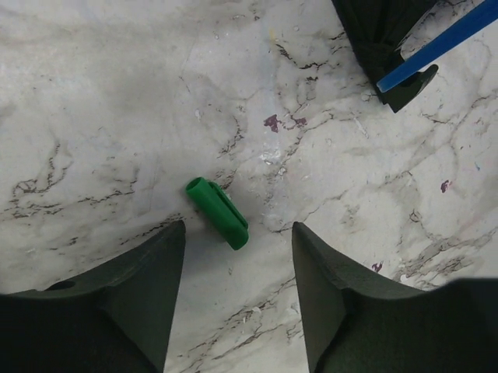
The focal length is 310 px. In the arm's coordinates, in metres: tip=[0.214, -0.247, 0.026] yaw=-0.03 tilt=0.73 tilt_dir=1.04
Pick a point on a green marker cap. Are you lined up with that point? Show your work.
Green marker cap: at (219, 212)
Spot straight below the gripper: (236, 227)
Gap right in the picture: about -0.008 m
Gap up in the picture: about 0.009 m
Picture right, in the arm's axes = (cos(yaw), sin(yaw)) = (cos(-0.03), sin(-0.03)) = (1.000, -0.030)
Picture up, in the arm's axes = (-sin(yaw), cos(yaw)) = (0.030, 1.000)
Move = gap right * picture right + gap up * picture up = -0.008 * (1.000, -0.030) + 0.009 * (0.030, 1.000) = (-0.008, 0.009) m
Target = tip + move = (0.214, -0.247) + (-0.008, 0.009) = (0.206, -0.238) m
Distance to move = sqrt((-0.008)^2 + 0.009^2) = 0.012 m
Lined up (within 0.02 m)? 0.012 < 0.02, so yes
